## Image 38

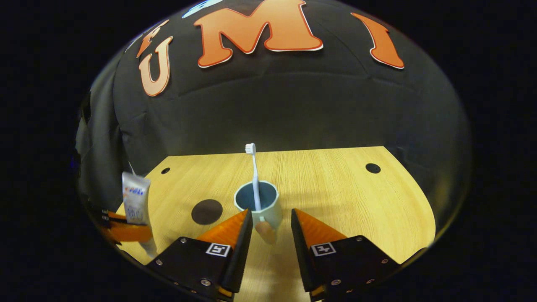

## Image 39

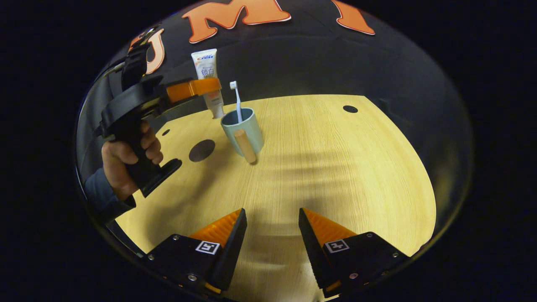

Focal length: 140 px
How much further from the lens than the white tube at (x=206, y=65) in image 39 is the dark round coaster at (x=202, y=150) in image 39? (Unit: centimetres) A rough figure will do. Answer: 21cm.
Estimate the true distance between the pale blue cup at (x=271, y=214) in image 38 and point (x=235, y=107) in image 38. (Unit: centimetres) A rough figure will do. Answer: 34cm.
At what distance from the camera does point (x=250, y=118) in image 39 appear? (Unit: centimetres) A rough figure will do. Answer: 25cm.
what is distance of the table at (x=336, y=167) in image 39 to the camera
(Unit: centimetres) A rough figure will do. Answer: 25cm.
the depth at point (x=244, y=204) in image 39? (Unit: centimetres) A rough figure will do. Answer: 23cm.
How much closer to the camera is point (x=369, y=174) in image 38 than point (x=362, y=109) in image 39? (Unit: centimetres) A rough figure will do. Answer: 7cm.
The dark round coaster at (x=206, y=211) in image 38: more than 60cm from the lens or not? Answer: Nope.
